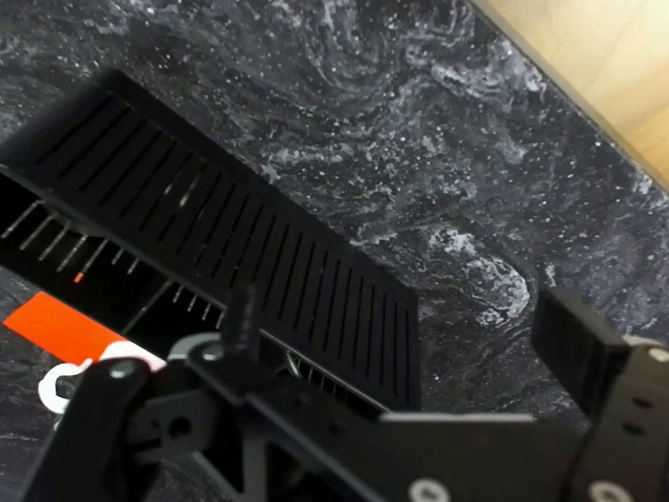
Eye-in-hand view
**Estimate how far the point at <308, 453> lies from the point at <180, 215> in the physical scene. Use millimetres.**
191 mm

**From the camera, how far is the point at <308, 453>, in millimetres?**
80 mm

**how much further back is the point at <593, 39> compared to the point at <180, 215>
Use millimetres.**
142 mm

